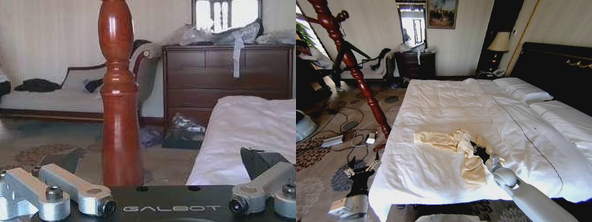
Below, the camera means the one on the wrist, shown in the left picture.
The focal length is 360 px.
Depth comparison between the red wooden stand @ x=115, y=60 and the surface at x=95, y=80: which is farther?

surface at x=95, y=80

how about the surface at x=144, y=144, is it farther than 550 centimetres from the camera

No.

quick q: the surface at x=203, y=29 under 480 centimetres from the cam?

Yes.

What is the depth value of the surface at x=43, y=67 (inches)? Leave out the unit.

165.3

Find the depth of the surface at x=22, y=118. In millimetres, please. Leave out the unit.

4125

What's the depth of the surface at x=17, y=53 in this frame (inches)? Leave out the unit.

167.3

